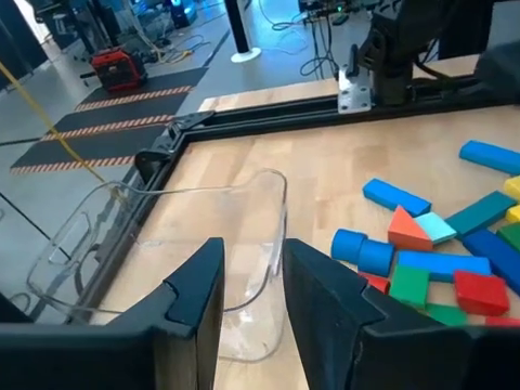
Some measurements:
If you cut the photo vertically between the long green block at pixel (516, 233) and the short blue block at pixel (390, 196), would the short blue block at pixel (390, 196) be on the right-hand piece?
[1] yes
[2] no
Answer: [2]
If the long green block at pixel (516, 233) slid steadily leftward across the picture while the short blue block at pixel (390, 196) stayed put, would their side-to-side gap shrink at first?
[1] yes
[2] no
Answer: [1]
